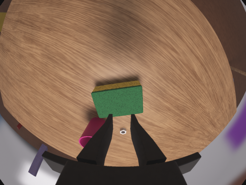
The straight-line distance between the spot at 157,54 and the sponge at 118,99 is 0.130 m.
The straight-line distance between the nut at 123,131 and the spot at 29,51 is 0.397 m.
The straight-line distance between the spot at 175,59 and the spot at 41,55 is 0.352 m.
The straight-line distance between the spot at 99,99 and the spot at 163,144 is 0.349 m.
